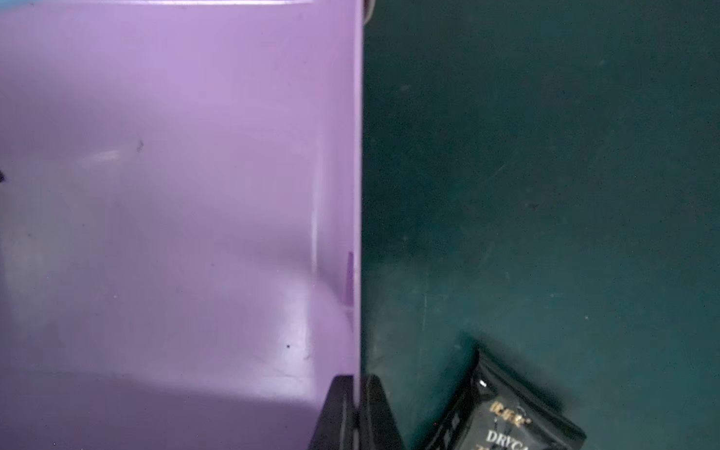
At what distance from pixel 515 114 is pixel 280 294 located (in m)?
0.113

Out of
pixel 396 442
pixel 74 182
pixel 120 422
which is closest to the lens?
pixel 396 442

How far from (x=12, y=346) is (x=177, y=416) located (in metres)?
0.077

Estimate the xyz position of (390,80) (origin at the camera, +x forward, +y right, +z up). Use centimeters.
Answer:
(12.1, 1.1, 5.0)

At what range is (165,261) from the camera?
13.0 cm

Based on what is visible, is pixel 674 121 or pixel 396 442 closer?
pixel 396 442

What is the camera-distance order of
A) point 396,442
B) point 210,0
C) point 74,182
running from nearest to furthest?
point 396,442, point 210,0, point 74,182

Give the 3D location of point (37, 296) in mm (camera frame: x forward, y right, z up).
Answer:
(132, -137, -28)

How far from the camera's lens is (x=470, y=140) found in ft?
0.417

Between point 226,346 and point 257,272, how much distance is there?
3.5 cm

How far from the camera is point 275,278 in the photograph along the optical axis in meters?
0.133

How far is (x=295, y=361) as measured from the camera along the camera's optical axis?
0.459ft

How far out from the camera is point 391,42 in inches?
4.66

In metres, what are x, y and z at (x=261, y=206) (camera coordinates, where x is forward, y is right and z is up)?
(0.126, -0.039, 0.007)

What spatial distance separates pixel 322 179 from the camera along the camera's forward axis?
124mm

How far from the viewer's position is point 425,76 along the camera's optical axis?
122mm

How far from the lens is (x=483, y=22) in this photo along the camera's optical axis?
120 mm

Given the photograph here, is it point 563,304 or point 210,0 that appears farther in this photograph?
point 563,304

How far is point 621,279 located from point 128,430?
0.220 metres

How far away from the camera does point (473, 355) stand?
14.4 cm

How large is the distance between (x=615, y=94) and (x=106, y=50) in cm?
18.3

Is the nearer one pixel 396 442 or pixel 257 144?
pixel 396 442

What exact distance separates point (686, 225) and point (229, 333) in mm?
189
